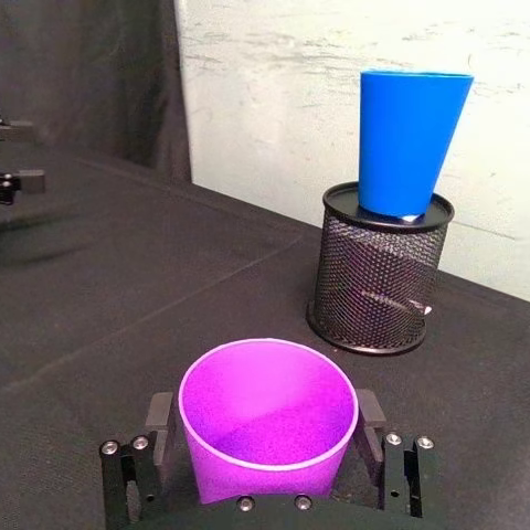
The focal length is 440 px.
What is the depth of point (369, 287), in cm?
28.3
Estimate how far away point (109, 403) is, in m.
0.260
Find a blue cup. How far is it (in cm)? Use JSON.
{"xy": [410, 110], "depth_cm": 23.8}
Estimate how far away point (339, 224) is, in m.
0.279
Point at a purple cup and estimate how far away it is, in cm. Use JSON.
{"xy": [269, 409], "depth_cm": 19.6}
